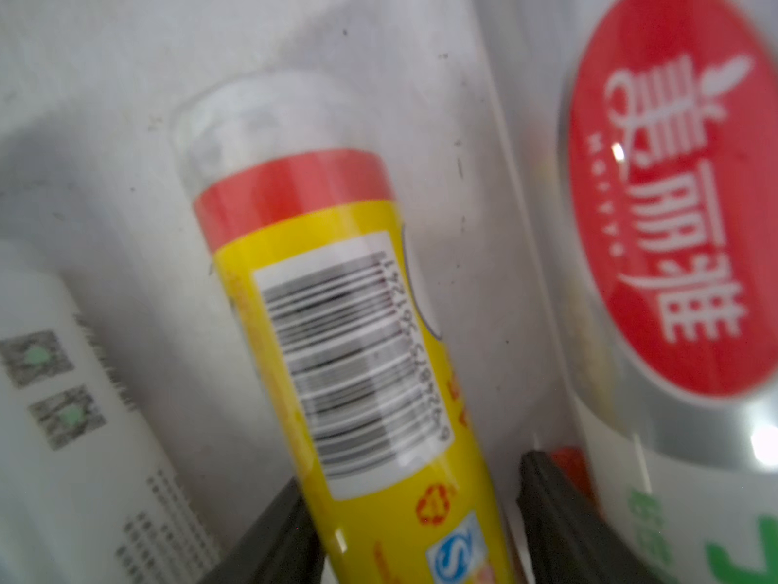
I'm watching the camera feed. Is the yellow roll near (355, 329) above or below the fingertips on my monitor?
above
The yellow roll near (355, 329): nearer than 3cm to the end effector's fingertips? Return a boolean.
false
